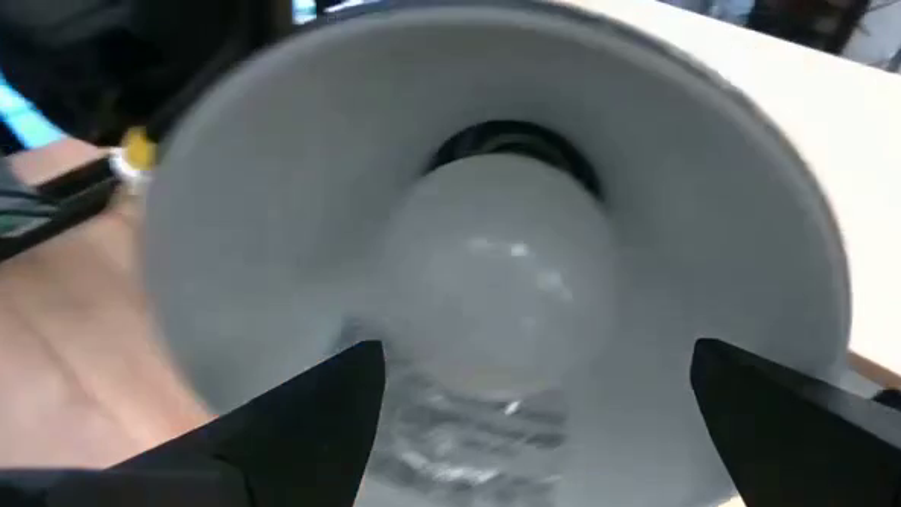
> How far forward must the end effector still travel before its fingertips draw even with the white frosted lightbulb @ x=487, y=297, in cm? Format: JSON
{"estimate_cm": 2.7}
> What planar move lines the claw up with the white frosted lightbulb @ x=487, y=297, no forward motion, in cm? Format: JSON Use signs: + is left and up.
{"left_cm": 1.2, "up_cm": 0.4}
